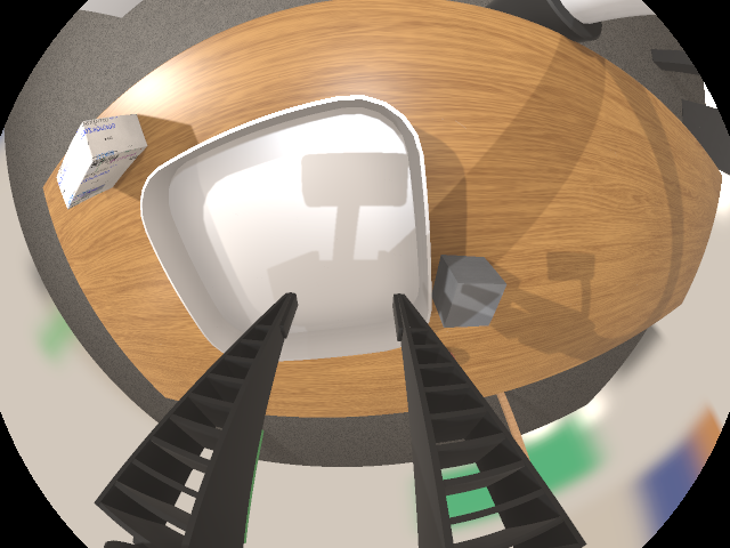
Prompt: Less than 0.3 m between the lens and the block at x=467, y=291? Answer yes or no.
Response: yes

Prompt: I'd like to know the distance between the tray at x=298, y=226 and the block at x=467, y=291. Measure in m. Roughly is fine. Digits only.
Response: 0.15

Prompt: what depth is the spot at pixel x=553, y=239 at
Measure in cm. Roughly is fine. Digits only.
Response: 21

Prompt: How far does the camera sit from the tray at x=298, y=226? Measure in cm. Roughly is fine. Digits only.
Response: 19

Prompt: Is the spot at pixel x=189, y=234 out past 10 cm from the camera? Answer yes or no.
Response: yes

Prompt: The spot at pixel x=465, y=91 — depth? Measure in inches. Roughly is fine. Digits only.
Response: 5

